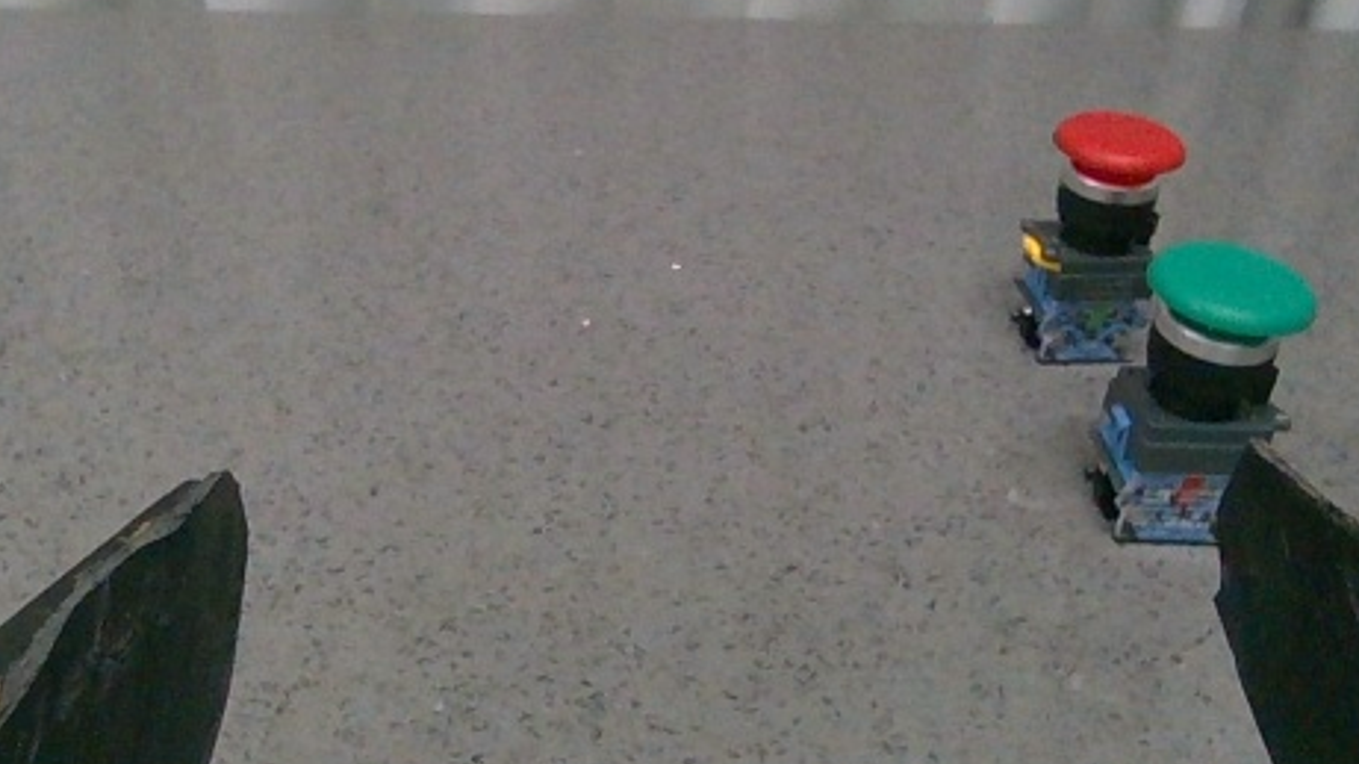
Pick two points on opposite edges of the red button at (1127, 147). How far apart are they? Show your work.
Actual span ~ 3.7 cm
Opposite edges: (1059, 147), (1183, 147)
Span in pixels = 1183 - 1059 = 124 px
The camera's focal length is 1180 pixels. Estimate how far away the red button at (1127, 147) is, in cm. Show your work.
Distance = focal length * actual span / span in pixels = 1180 * 3.7 / 124 = 35.2 cm
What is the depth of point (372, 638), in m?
0.28
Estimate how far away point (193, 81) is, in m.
0.60
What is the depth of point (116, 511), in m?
0.31
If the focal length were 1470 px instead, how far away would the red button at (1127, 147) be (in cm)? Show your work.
Distance = focal length * actual span / span in pixels = 1470 * 3.7 / 124 = 43.9 cm
